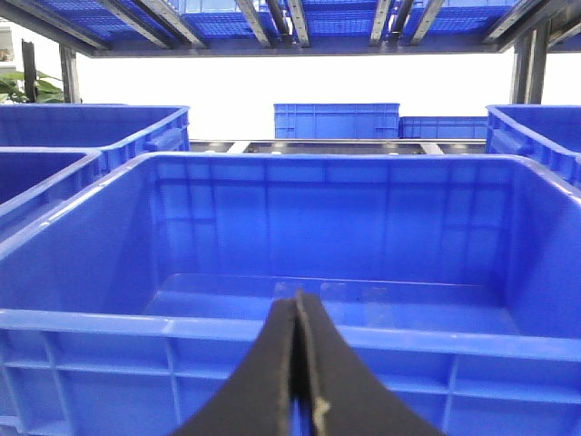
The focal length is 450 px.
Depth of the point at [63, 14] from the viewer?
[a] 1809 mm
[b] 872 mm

a

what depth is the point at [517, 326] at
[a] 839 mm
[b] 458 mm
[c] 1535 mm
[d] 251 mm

b

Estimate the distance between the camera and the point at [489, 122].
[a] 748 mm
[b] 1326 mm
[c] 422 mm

a

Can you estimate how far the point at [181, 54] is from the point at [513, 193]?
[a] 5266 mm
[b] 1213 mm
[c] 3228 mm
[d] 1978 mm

d

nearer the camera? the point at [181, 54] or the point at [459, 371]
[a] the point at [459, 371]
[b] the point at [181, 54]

a

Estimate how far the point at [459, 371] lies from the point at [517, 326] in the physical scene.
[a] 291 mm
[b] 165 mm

a

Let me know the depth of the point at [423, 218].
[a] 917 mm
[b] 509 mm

b

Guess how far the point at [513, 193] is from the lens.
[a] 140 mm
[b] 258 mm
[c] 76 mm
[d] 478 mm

d

